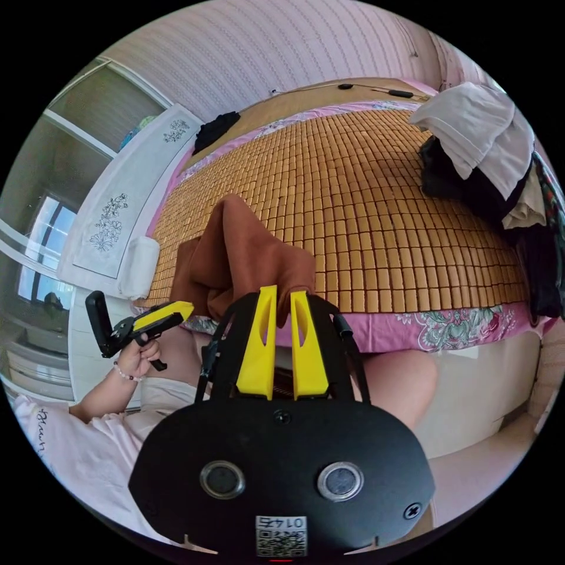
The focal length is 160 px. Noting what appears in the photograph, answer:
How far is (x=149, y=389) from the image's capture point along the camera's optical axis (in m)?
0.28

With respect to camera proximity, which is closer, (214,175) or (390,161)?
(390,161)

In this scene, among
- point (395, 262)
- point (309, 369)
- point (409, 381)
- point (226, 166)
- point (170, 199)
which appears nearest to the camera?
point (309, 369)

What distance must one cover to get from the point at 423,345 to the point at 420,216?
25.2cm

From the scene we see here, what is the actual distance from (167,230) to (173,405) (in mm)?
789

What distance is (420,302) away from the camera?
22.3cm

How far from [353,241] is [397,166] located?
0.891 feet

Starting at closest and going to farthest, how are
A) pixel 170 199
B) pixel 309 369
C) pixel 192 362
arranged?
pixel 309 369
pixel 192 362
pixel 170 199

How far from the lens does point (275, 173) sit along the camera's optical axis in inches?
18.35

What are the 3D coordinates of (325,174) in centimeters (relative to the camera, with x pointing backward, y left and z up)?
(-38.2, -11.7, 31.1)

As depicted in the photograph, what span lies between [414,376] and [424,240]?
0.24 meters

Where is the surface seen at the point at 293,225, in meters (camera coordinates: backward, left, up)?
(-0.374, -0.027, 0.148)

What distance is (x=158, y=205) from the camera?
3.132 feet

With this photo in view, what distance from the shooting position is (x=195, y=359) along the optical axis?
1.524 feet

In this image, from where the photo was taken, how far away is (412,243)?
249mm

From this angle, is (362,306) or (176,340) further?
(176,340)

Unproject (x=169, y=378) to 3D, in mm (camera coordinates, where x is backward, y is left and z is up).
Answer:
(-330, 293, -233)

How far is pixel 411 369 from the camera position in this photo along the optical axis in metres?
0.20

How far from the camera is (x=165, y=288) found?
21.64 inches

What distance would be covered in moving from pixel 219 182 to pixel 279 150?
0.939ft

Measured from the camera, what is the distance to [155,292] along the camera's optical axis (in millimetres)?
586

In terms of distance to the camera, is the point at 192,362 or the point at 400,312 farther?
the point at 192,362

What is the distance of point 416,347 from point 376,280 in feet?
0.48
